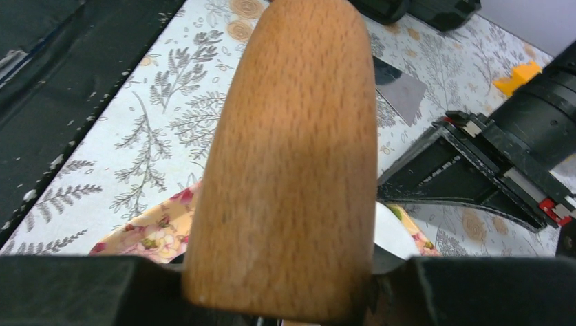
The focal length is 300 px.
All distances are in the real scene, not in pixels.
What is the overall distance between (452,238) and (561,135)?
128 millimetres

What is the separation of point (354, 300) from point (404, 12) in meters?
0.44

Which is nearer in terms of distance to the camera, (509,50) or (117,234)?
(117,234)

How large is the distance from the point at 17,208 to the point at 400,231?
269 mm

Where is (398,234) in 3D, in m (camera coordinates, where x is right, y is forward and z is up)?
(0.092, 0.246, -0.059)

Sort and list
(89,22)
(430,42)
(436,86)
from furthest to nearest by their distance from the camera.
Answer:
(430,42) > (436,86) > (89,22)

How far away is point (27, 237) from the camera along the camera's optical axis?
17.5 centimetres

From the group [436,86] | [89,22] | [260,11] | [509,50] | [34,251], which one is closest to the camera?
[34,251]

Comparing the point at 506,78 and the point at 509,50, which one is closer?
the point at 506,78

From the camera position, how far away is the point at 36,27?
22.9cm

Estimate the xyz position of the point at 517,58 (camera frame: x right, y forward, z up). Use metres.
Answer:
(0.386, 0.495, 0.175)

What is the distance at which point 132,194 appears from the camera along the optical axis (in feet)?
0.67

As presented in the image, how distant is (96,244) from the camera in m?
0.17

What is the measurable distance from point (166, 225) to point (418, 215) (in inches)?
8.63

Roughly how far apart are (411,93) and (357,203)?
335mm

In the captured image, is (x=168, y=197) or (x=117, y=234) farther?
(x=168, y=197)

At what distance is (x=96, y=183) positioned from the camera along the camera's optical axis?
0.656 ft

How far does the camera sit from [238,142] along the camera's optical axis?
0.06 m

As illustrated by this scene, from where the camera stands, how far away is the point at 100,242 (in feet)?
0.57

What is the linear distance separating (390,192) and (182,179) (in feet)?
0.55

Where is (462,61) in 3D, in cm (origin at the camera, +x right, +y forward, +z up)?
(25.4, 43.0, 14.8)

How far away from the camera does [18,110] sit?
203 millimetres

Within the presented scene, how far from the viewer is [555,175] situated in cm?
38.1
